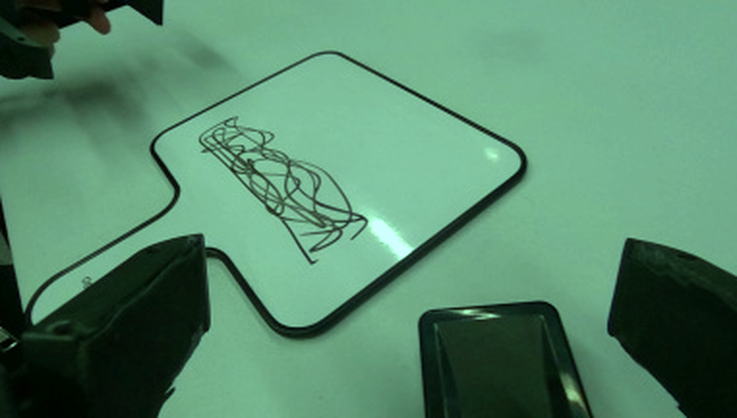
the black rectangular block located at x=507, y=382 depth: 13.1 cm
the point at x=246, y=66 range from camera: 35.4 cm
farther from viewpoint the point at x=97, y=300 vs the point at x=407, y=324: the point at x=407, y=324
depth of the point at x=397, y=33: 35.4 cm
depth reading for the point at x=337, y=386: 16.4 cm
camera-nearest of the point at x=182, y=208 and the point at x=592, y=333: the point at x=592, y=333
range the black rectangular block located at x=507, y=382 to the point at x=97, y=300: 11.6 cm
